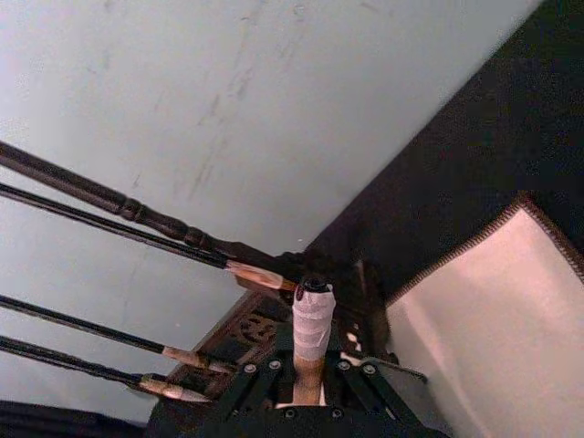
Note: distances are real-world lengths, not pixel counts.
Question: Any idea how far point (388,71) is from point (113,160)?
Answer: My estimate is 293 millimetres.

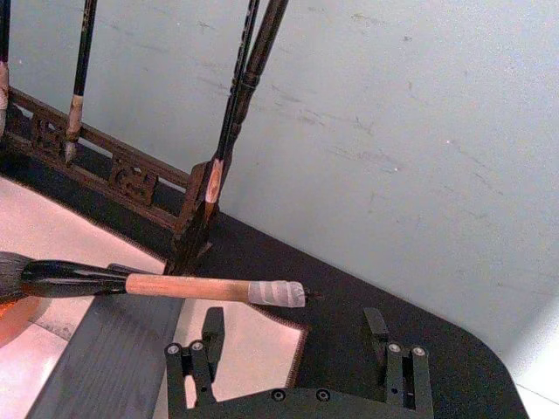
Question: Any idea how far point (20,111) is from point (454,366)?
Answer: My estimate is 529 millimetres.

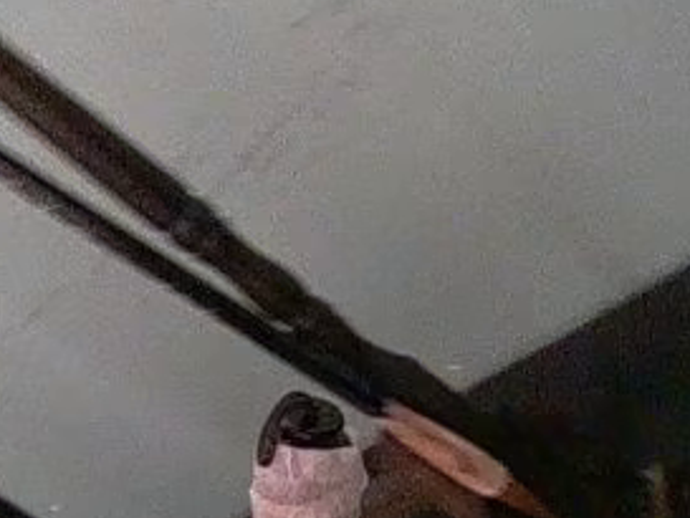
Question: Any idea how far point (676,324) is from point (163,481)?
Answer: My estimate is 319 millimetres.

